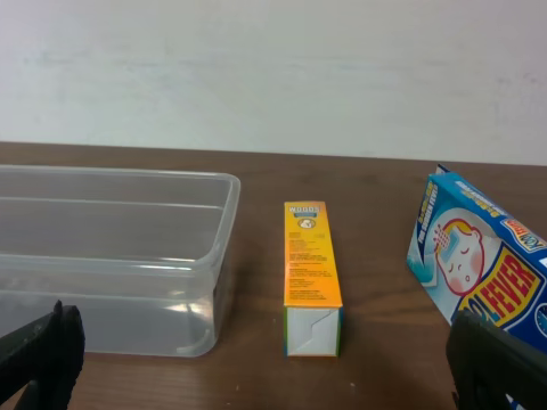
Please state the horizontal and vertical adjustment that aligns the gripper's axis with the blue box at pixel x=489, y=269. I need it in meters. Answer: The sideways and vertical offset from the gripper's axis to the blue box at pixel x=489, y=269 is 0.161 meters to the right and 0.081 meters down.
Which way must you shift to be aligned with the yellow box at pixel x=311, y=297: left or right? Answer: To grasp the yellow box at pixel x=311, y=297, the jaws have to slide right.
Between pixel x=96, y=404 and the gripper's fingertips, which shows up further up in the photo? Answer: The gripper's fingertips are further up in the photo.
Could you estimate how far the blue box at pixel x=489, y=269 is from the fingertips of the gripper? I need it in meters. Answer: The separation between the fingertips and the blue box at pixel x=489, y=269 measures 0.234 meters.
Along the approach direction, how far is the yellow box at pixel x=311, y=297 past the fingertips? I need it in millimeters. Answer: Along where the gripper points, the separation between its tips and the yellow box at pixel x=311, y=297 is 136 millimeters.
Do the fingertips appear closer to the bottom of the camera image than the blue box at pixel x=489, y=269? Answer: Yes.
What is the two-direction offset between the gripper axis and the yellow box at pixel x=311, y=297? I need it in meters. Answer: In gripper coordinates, pointing the fingers straight at the yellow box at pixel x=311, y=297 calls for a shift of 0.032 meters to the right and 0.096 meters down.
